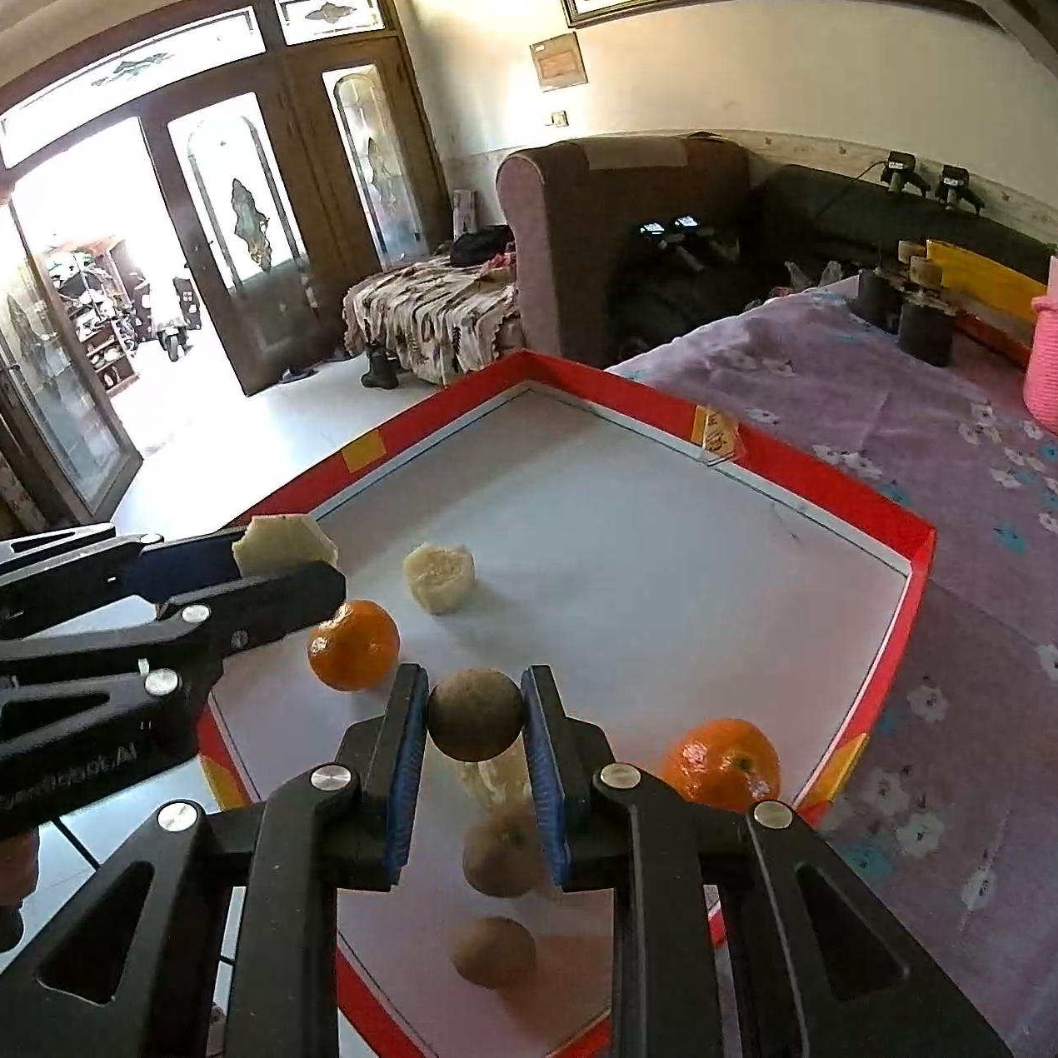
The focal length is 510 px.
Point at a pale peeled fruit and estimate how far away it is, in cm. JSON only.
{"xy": [440, 574], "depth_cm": 19.8}
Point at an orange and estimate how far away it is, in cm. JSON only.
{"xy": [356, 646], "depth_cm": 17.0}
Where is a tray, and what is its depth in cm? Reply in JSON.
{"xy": [681, 586], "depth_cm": 19.3}
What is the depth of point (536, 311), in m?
1.345
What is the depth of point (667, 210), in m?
1.198
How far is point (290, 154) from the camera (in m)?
2.158
